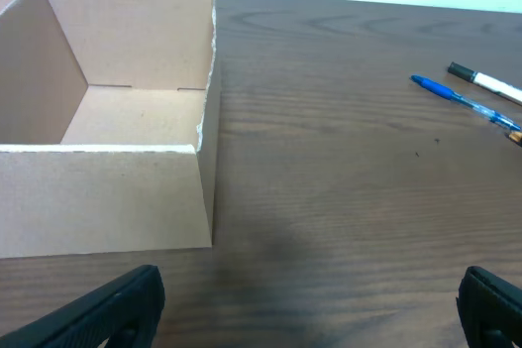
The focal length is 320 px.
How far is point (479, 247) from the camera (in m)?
0.26
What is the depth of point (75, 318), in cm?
6.2
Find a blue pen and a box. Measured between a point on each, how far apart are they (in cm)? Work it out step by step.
Blue pen: at (439, 89), depth: about 40.2 cm
Box: at (104, 71), depth: about 31.0 cm
Difference in the image plane: about 36.3 cm
Depth difference = 40.2 - 31.0 = 9.2 cm
Distance = sqrt(difference in the image plane^2 + depth difference^2) = sqrt(36.3^2 + 9.2^2) = 37.4 cm
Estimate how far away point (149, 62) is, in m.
0.31
